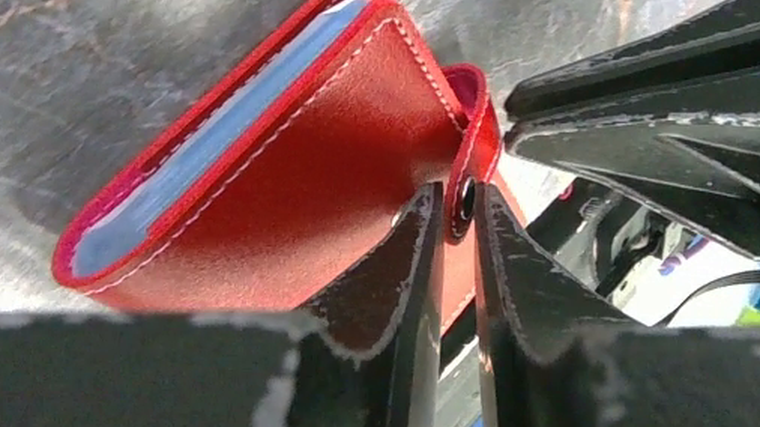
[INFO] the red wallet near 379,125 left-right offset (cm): left by 1.5
